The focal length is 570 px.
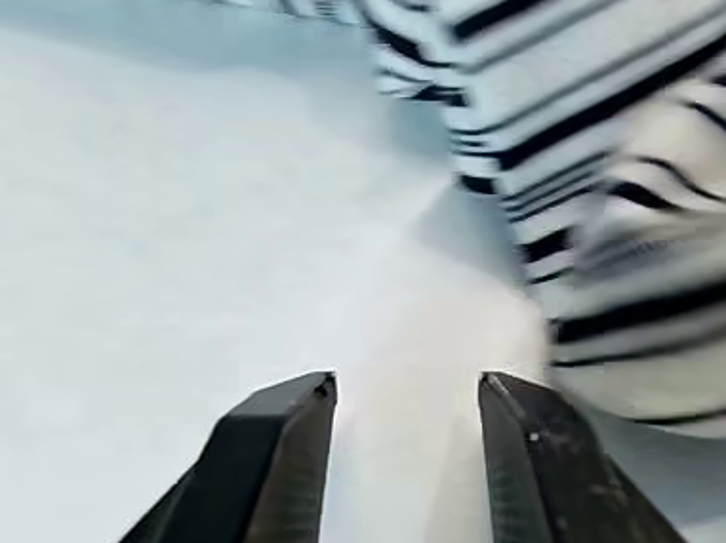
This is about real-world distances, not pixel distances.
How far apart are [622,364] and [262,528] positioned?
0.188 ft

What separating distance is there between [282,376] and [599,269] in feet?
0.23

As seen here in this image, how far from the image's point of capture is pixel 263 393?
84mm

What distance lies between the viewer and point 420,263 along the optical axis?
0.14m

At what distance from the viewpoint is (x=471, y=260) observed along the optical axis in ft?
0.43

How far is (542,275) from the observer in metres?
0.12

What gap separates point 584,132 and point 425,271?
0.04 meters

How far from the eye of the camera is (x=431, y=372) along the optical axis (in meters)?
0.12

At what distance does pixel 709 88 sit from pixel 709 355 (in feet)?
0.13

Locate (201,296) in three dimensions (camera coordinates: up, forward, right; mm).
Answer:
(-7, 145, -39)

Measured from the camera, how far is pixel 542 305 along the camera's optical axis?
12.1cm

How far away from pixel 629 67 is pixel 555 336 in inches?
1.96

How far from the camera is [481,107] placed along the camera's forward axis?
0.11 meters

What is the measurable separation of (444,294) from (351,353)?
2.5 cm

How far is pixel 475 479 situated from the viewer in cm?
10.0

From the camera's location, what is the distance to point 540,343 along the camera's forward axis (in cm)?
11.6

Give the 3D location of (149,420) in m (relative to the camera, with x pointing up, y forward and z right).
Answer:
(-0.033, 0.130, -0.047)

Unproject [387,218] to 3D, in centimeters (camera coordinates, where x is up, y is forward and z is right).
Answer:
(1.3, 14.5, 0.6)
